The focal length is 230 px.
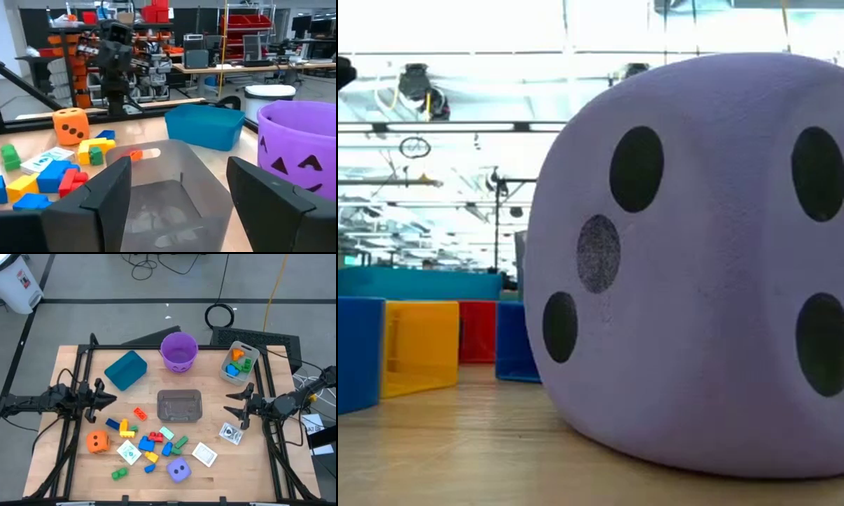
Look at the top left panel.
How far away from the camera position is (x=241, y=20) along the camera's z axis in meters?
4.596

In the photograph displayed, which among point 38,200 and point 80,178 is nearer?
point 38,200

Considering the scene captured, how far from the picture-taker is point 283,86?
2190mm

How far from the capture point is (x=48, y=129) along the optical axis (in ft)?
2.214

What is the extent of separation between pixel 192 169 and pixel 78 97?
8.079 ft

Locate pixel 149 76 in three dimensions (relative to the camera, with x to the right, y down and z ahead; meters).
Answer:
(-0.193, -0.514, 2.316)

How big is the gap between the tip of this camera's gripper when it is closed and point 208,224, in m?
0.151

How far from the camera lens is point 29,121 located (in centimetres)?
69.4

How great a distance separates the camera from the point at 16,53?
13.171 feet

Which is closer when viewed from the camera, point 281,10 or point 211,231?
point 211,231

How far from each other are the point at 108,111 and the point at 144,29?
1.669m

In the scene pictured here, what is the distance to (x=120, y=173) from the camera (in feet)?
0.275

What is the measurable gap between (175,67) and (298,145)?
2.261 meters

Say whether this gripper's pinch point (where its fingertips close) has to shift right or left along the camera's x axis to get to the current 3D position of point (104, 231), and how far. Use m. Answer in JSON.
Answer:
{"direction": "left", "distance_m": 0.026}

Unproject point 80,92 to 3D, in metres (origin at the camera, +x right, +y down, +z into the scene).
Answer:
(-1.001, -0.381, 2.547)

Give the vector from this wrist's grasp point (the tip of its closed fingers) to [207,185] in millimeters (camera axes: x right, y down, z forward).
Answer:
(48, 64, 207)

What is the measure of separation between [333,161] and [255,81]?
462.6 cm

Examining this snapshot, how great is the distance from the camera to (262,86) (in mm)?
2234

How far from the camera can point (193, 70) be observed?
2305 millimetres

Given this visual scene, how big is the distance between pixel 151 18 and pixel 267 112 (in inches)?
79.59

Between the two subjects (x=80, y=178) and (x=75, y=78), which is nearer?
(x=80, y=178)

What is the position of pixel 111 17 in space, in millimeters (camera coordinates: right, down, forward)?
(-532, -1018, 2097)

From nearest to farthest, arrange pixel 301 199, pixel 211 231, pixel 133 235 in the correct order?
1. pixel 301 199
2. pixel 133 235
3. pixel 211 231

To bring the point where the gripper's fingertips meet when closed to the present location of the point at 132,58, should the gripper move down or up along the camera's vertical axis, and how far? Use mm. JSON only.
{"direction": "up", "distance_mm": 190}

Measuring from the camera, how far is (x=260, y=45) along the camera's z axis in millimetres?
3915

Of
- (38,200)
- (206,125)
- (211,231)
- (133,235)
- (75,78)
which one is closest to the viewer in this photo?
(133,235)

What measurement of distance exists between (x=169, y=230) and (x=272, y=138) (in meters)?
0.207
